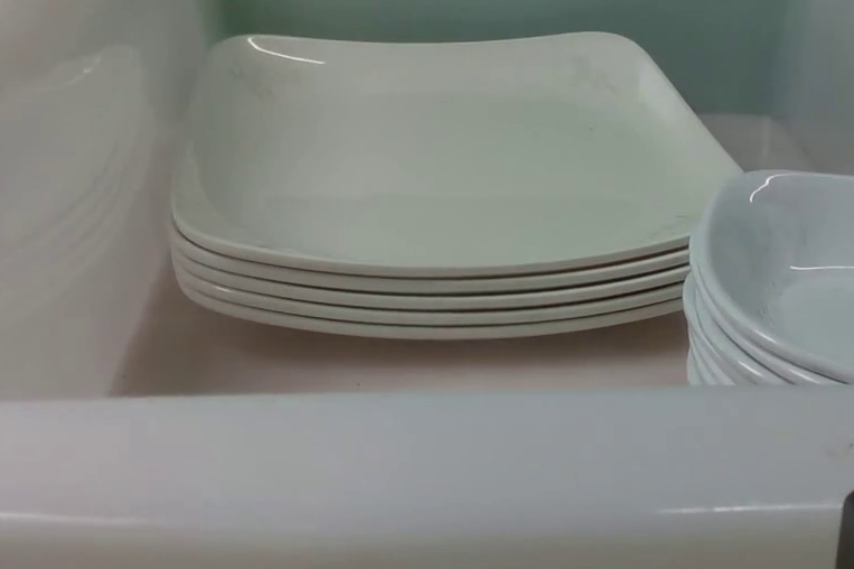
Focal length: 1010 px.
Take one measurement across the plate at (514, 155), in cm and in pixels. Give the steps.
Physical size ≈ 22.3 cm
Edge pixels: (180, 158), (725, 153)
Size in the image = √((725 - 180)² + (158 - 153)²) = 545 px
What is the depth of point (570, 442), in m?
0.13
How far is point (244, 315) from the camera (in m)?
0.34
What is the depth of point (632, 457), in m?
0.13
